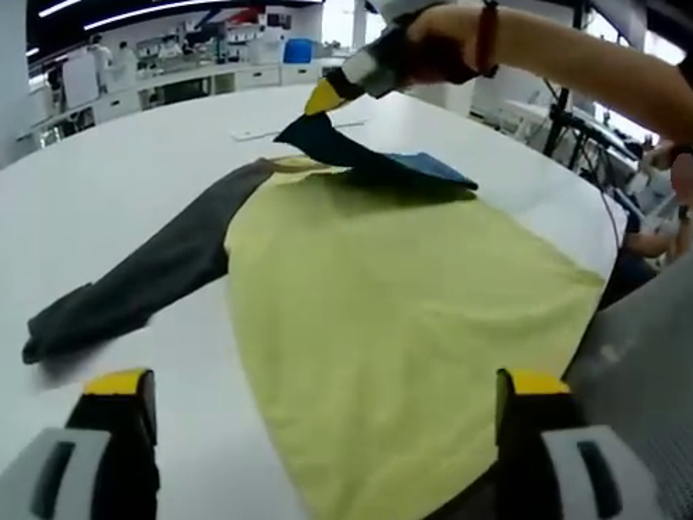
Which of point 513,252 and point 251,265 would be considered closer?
point 251,265

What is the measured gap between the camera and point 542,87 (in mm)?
3313

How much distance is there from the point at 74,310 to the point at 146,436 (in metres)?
0.20

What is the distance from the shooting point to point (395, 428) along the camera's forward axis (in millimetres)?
159

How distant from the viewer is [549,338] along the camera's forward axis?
21.3cm

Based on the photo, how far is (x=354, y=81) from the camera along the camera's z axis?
0.23 metres

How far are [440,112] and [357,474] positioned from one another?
38.34 inches

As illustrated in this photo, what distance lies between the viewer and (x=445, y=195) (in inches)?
15.17

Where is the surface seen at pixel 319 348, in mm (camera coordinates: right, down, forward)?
(-18, 61, 199)

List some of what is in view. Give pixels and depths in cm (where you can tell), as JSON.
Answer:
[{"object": "thin line marking", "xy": [247, 136], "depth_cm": 51.3}, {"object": "grey chair", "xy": [688, 369]}, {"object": "seated person", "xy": [682, 178]}, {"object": "white table", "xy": [30, 215]}]

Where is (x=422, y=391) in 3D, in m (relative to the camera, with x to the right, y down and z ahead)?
(0.051, 0.087, 0.178)

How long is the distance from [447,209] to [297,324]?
246 mm

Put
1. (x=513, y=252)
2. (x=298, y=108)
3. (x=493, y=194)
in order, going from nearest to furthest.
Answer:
(x=513, y=252) < (x=493, y=194) < (x=298, y=108)

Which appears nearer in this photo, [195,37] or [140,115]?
[140,115]

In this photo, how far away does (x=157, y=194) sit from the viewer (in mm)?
337

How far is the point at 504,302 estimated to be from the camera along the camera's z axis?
9.60 inches

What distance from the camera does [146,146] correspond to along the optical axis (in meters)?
0.49

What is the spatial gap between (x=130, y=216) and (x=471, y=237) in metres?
0.41
